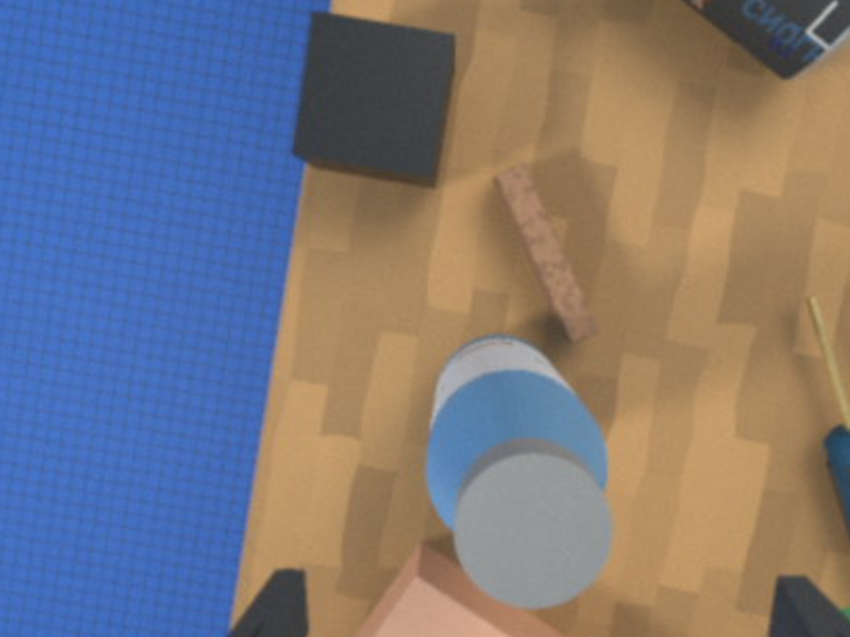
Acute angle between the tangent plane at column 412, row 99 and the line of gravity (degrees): 90°
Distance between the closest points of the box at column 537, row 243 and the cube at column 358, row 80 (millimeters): 20 mm
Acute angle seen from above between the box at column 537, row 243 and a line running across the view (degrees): 65°
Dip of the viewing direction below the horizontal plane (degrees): 84°
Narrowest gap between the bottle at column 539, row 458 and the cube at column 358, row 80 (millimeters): 56 mm
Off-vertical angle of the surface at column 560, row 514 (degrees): 90°
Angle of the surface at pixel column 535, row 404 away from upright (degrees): 18°
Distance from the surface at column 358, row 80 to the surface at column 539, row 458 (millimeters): 140 mm
